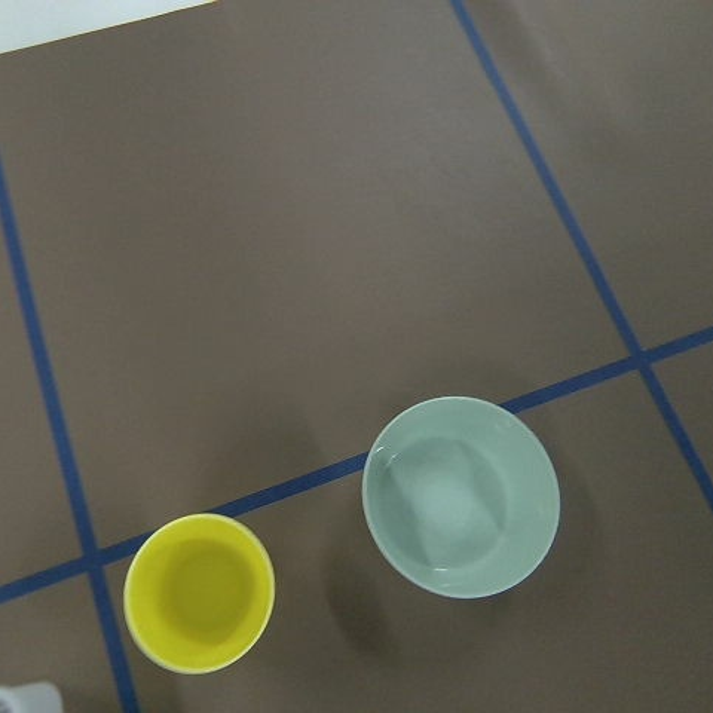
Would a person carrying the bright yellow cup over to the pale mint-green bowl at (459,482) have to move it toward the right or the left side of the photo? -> Right
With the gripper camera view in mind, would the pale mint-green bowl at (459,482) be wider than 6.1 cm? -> Yes
